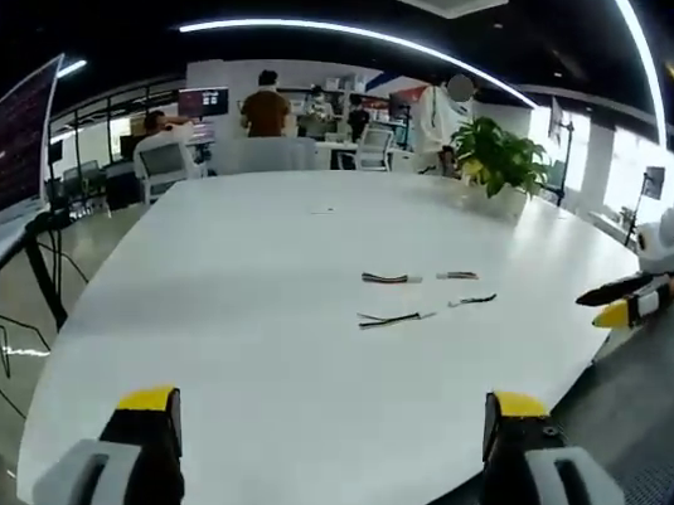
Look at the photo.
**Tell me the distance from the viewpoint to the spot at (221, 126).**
Its depth is about 325.5 cm.

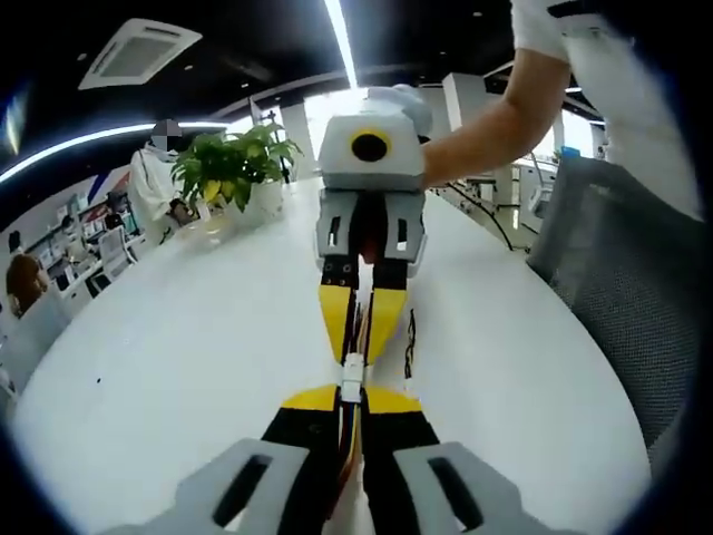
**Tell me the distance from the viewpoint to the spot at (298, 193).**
Its depth is about 109.3 cm.

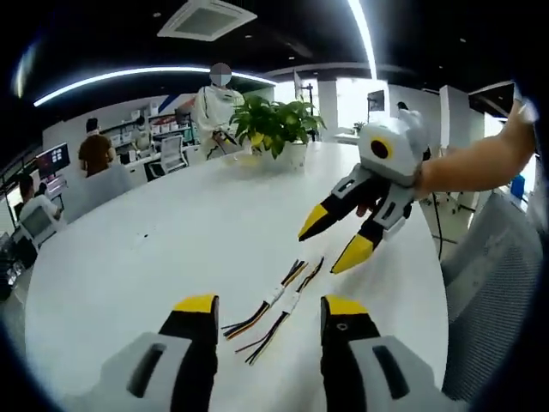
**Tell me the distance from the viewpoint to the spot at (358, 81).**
Its depth is about 365.9 cm.

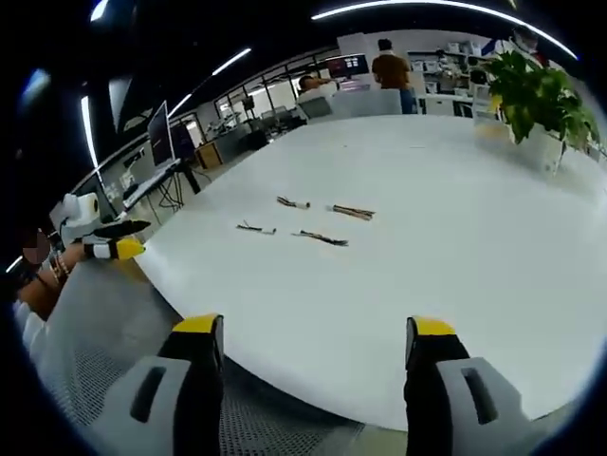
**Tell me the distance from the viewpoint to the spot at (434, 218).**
Its depth is about 24.1 cm.

